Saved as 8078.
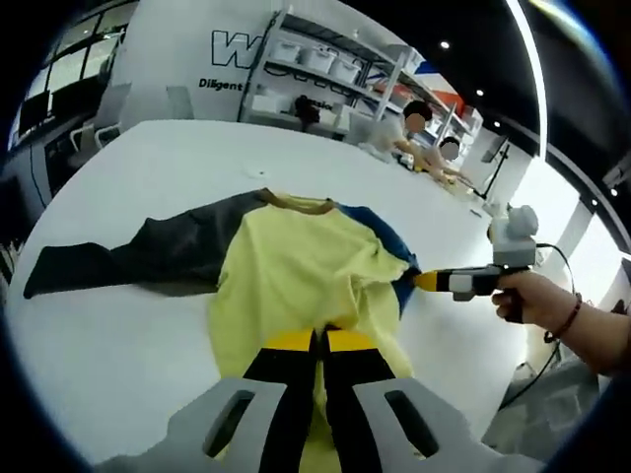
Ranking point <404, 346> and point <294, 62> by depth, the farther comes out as point <294, 62>.
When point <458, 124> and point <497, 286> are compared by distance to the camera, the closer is point <497, 286>.
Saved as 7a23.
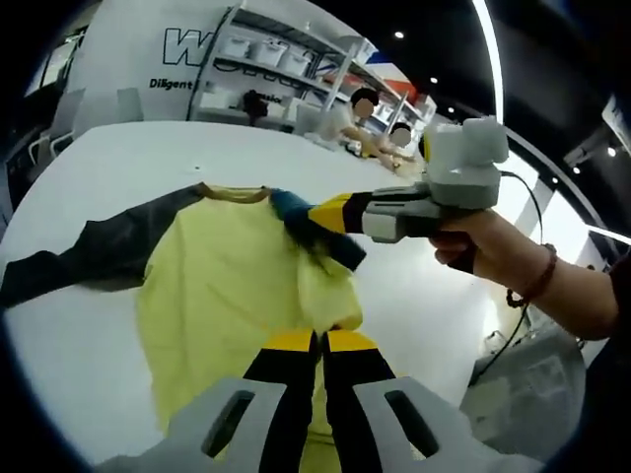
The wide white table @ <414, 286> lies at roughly 31.8 centimeters from the camera.
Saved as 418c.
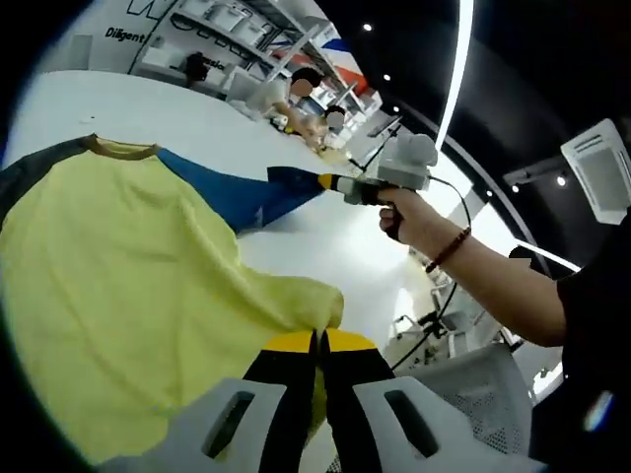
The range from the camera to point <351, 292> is 32.7 centimeters.
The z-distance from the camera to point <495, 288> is 16.1 centimeters.
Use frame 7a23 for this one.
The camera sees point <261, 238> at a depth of 26.8 centimeters.
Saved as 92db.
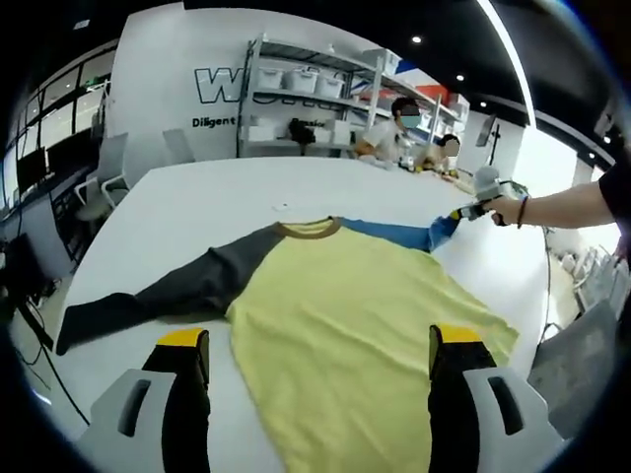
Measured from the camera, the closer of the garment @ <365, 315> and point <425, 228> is the garment @ <365, 315>.
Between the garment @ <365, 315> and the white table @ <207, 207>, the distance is 40.4 centimeters.
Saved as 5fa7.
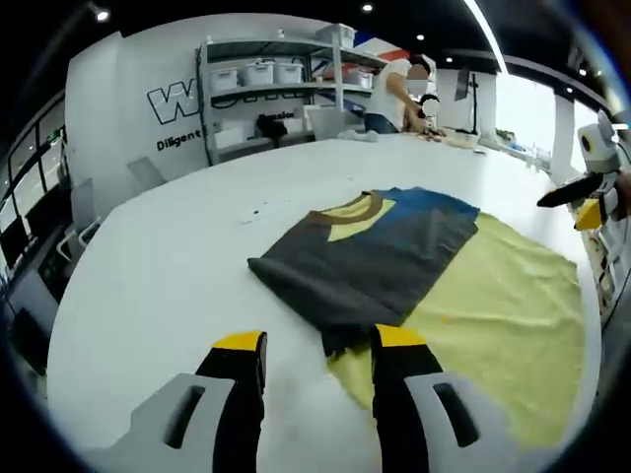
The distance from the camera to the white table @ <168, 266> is 23.4 centimeters.
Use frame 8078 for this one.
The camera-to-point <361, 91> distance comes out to 189.5 centimeters.
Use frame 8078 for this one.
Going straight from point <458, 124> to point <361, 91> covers 281.9 centimeters.
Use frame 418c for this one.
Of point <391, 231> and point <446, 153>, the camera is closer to point <391, 231>.
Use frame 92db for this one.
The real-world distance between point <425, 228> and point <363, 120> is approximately 305.6 centimeters.
